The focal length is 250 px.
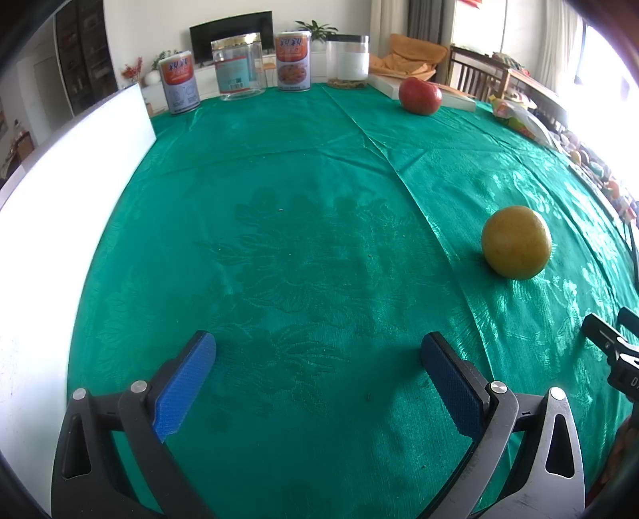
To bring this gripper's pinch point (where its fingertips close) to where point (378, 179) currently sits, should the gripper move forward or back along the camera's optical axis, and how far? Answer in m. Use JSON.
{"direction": "forward", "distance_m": 0.058}

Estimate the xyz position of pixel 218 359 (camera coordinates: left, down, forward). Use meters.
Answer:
(0.047, 0.045, 0.107)

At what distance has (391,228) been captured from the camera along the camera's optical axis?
0.155 metres

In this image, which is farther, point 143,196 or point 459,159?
point 459,159

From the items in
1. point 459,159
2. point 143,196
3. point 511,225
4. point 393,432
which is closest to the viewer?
point 393,432

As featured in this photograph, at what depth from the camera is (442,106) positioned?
1.137 feet

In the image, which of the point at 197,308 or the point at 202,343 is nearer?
the point at 202,343

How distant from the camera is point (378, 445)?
8.3cm

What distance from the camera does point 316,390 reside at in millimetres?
99

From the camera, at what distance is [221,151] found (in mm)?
224

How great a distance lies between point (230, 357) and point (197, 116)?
37.7 cm

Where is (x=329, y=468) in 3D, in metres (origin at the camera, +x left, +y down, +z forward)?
(-0.006, 0.085, 0.077)

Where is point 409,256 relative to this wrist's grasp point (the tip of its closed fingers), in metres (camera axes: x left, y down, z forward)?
(-0.056, -0.040, 0.011)

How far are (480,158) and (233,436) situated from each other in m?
0.339

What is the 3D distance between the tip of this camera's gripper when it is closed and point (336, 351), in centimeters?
2.4

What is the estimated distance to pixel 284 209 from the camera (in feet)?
0.545

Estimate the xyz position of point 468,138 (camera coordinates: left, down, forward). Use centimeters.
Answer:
(-20.9, -17.4, 25.9)

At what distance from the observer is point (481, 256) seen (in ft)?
0.461

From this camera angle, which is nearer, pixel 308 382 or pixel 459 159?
pixel 308 382

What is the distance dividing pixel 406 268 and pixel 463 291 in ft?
0.124

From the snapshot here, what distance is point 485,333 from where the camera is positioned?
109 mm

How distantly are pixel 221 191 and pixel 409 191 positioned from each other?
0.148m

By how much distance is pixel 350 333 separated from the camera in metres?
0.114

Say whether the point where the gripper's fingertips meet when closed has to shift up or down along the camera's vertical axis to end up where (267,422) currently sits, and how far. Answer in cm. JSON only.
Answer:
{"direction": "down", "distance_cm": 3.4}

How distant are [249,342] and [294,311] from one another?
0.090 ft

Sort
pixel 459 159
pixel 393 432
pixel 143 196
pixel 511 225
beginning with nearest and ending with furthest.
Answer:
pixel 393 432 < pixel 511 225 < pixel 143 196 < pixel 459 159

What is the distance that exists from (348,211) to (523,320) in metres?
0.140
